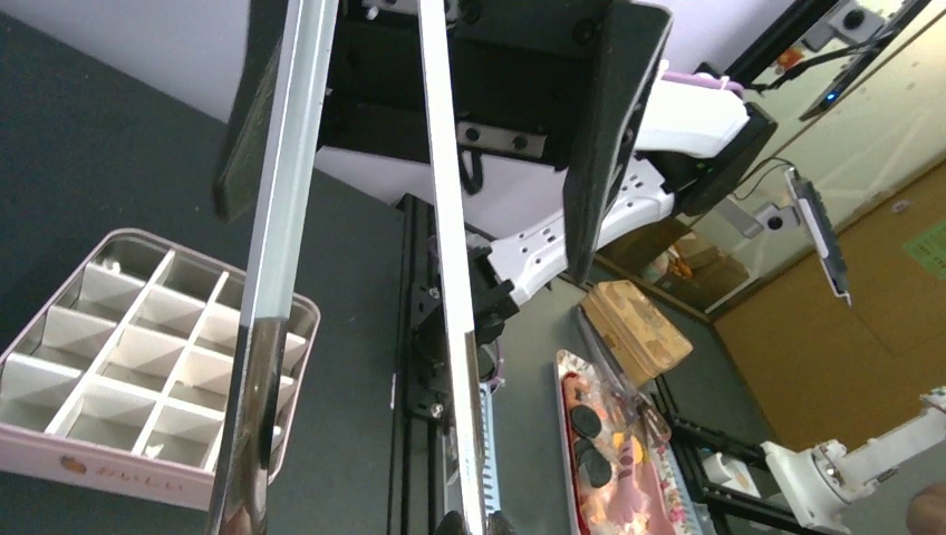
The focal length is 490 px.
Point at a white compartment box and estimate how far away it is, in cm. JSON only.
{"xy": [99, 395], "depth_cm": 32.0}
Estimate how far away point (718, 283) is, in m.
3.56
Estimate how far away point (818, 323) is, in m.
3.00
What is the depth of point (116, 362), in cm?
36.5
